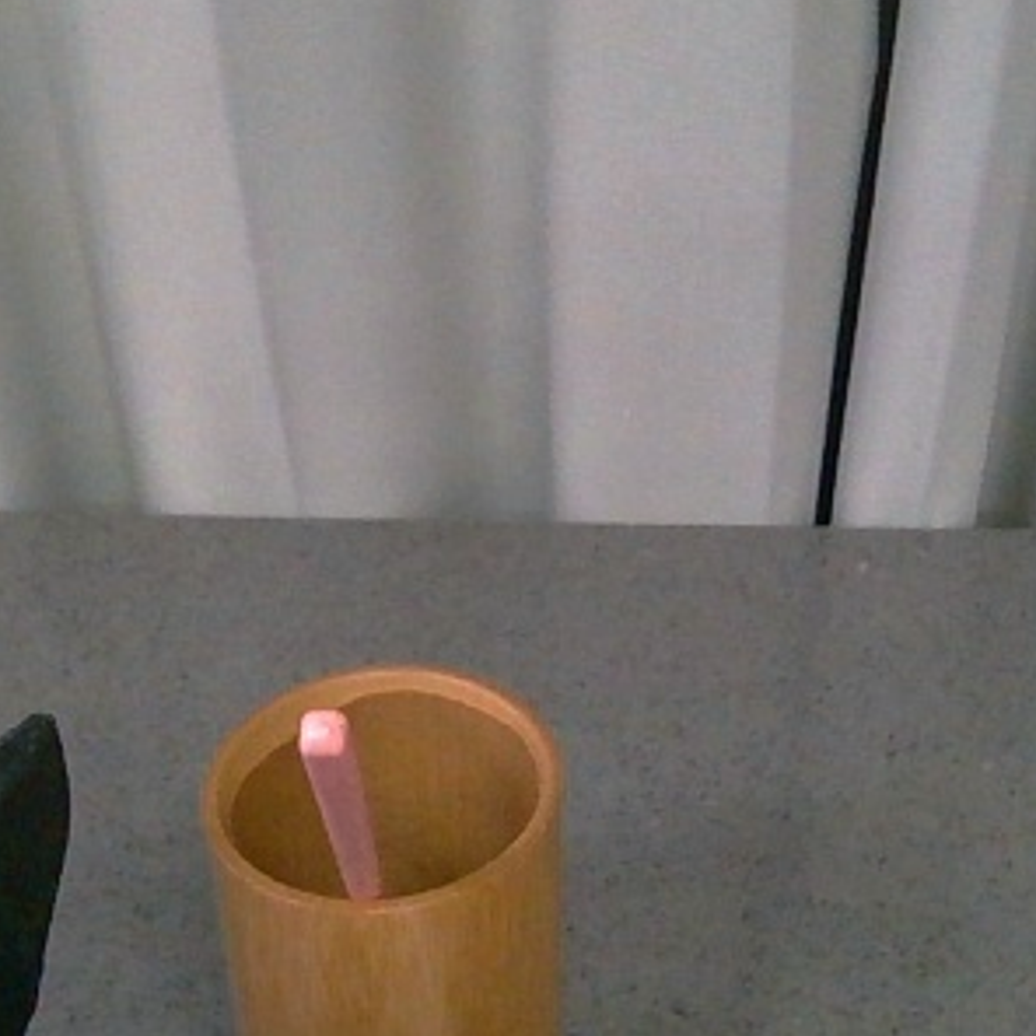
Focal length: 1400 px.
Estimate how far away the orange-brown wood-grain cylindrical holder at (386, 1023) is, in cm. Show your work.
True size: about 7.6 cm
Opposite edges: (229, 966), (561, 966)
Apparent size = 561 - 229 = 332 px
Depth = focal length * true size / apparent size = 1400 * 7.6 / 332 = 32.0 cm
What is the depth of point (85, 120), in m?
0.57
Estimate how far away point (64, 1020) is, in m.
0.41
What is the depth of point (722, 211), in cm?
56.0
